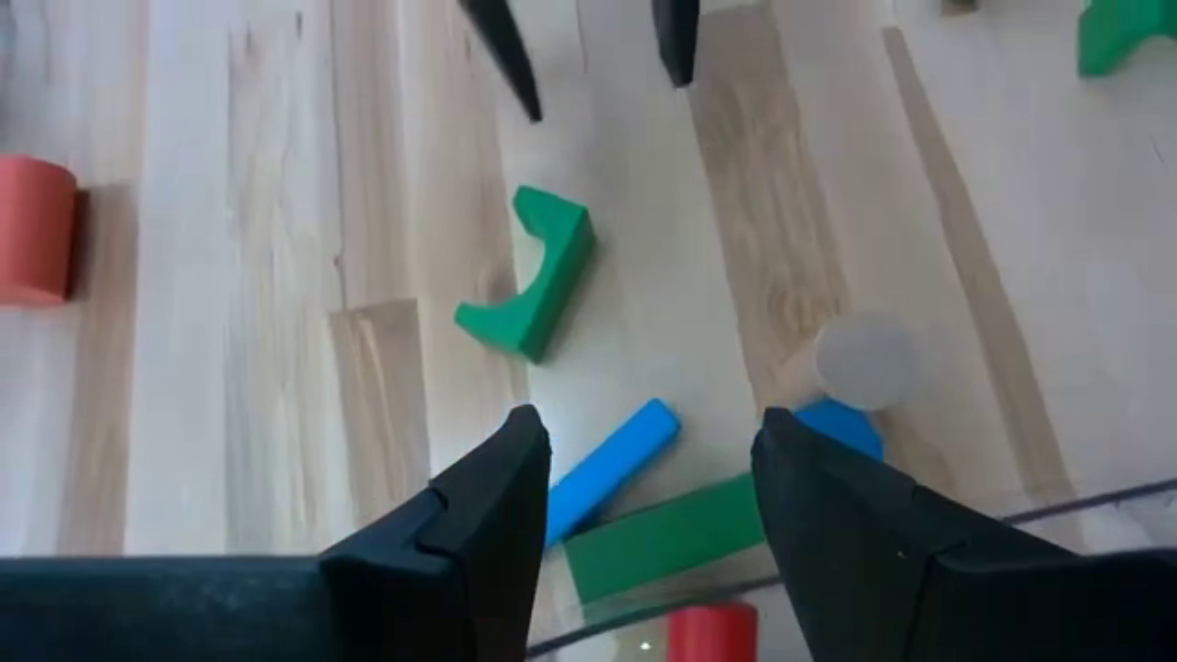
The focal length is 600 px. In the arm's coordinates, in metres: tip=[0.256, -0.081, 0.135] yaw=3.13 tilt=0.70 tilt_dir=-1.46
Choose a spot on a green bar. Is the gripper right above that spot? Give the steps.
Green bar: pixel (664, 539)
Spot straight below the gripper: (655, 499)
Offset right in the picture ≈ 0.003 m
Offset up in the picture ≈ -0.015 m
Picture right, in the arm's axes = (cos(yaw), sin(yaw)) = (cos(3.13), sin(3.13)) = (-1.000, 0.012)
Picture up, in the arm's axes = (-sin(yaw), cos(yaw)) = (-0.012, -1.000)
Move = offset right * picture right + offset up * picture up = 0.003 * (-1.000, 0.012) + (-0.015) * (-0.012, -1.000) = (-0.003, 0.015) m
New position = tip + move = (0.256, -0.081) + (-0.003, 0.015) = (0.253, -0.066) m
Length of the move = sqrt((-0.003)^2 + 0.015^2) = 0.015 m
Lined up (within 0.02 m)? 0.015 < 0.02, so yes
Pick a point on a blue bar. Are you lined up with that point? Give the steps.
Blue bar: pixel (607, 467)
Spot straight below the gripper: (655, 499)
Offset right in the picture ≈ -0.015 m
Offset up in the picture ≈ 0.009 m
Picture right, in the arm's axes = (cos(yaw), sin(yaw)) = (cos(3.13), sin(3.13)) = (-1.000, 0.012)
Picture up, in the arm's axes = (-sin(yaw), cos(yaw)) = (-0.012, -1.000)
Move = offset right * picture right + offset up * picture up = -0.015 * (-1.000, 0.012) + 0.009 * (-0.012, -1.000) = (0.015, -0.009) m
New position = tip + move = (0.256, -0.081) + (0.015, -0.009) = (0.271, -0.090) m
Length of the move = sqrt(0.015^2 + (-0.009)^2) = 0.017 m
Lined up (within 0.02 m)? 0.017 < 0.02, so yes
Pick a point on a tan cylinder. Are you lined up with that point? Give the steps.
Tan cylinder: pixel (865, 359)
Spot straight below the gripper: (655, 499)
Offset right in the picture ≈ 0.063 m
Offset up in the picture ≈ 0.034 m
Picture right, in the arm's axes = (cos(yaw), sin(yaw)) = (cos(3.13), sin(3.13)) = (-1.000, 0.012)
Picture up, in the arm's axes = (-sin(yaw), cos(yaw)) = (-0.012, -1.000)
Move = offset right * picture right + offset up * picture up = 0.063 * (-1.000, 0.012) + 0.034 * (-0.012, -1.000) = (-0.063, -0.033) m
New position = tip + move = (0.256, -0.081) + (-0.063, -0.033) = (0.193, -0.114) m
Length of the move = sqrt((-0.063)^2 + (-0.033)^2) = 0.071 m
Lined up (within 0.02 m)? 0.071 >= 0.02, so no
